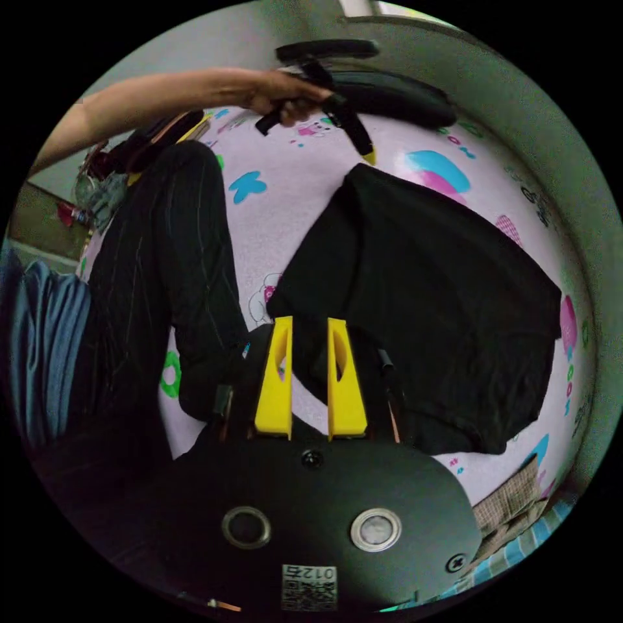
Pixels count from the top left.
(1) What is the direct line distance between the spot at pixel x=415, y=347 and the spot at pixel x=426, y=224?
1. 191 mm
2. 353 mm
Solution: 1
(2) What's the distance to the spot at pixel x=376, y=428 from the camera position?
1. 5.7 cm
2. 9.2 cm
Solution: 1
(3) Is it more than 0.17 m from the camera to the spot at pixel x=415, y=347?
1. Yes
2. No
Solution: 1
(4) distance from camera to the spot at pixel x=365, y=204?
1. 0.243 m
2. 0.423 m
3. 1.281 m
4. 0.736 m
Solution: 1
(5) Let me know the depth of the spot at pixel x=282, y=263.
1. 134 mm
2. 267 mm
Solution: 2
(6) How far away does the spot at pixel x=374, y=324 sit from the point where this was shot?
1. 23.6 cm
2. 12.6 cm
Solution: 1
